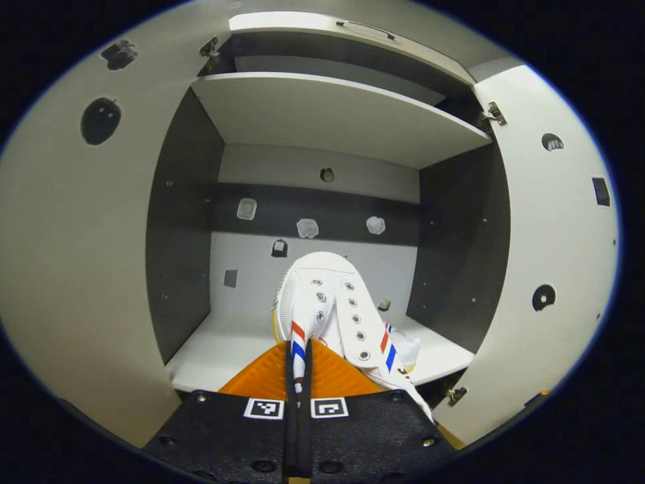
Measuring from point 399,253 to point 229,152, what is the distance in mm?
469

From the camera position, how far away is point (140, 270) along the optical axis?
137mm

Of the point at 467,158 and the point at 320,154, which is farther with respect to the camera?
the point at 320,154

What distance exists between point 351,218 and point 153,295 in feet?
1.311

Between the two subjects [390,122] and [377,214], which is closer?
[390,122]

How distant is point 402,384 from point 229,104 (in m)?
0.430

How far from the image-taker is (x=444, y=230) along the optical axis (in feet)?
1.350

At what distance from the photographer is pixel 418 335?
0.381 meters

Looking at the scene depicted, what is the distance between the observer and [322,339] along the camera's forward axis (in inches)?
5.66

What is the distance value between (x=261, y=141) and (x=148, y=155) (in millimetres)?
320

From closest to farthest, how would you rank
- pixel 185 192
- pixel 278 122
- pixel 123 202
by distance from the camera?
pixel 123 202 < pixel 185 192 < pixel 278 122

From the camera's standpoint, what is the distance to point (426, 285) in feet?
1.485

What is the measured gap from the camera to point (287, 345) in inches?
4.57

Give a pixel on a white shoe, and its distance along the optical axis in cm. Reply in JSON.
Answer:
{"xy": [321, 304], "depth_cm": 15.6}

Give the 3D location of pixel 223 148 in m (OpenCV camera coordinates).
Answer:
(-0.209, -0.235, 0.391)

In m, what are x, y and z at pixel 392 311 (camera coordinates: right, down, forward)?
(0.183, 0.199, 0.503)

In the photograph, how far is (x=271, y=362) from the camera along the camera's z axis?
0.097 m

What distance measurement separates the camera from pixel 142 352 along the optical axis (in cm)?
11.8
